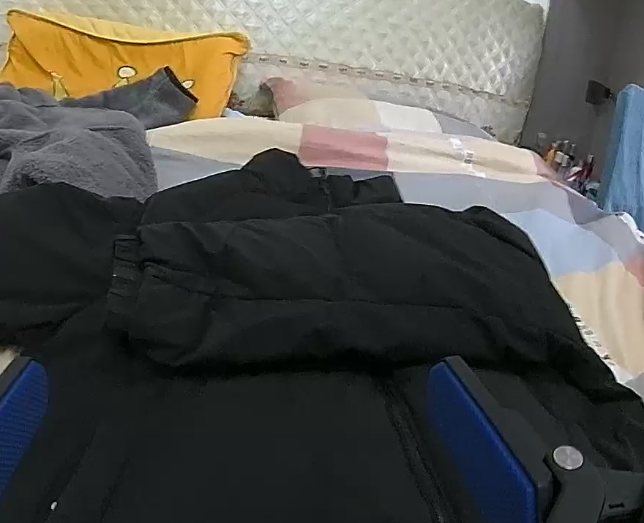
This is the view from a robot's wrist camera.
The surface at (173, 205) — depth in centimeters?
The scene depth at the surface at (173, 205) is 47.1 cm.
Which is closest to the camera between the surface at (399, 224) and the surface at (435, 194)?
Of the two, the surface at (399, 224) and the surface at (435, 194), the one nearest the camera is the surface at (399, 224).
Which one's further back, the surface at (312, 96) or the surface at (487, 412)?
For the surface at (312, 96) versus the surface at (487, 412), the deeper object is the surface at (312, 96).
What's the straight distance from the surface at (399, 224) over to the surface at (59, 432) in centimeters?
A string stretched from the surface at (399, 224) to the surface at (59, 432) would measure 33.4 cm.
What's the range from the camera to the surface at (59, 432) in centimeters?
The surface at (59, 432) lies at roughly 23.2 cm from the camera.
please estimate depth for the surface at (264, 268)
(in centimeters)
The scene depth at the surface at (264, 268) is 35.4 cm.
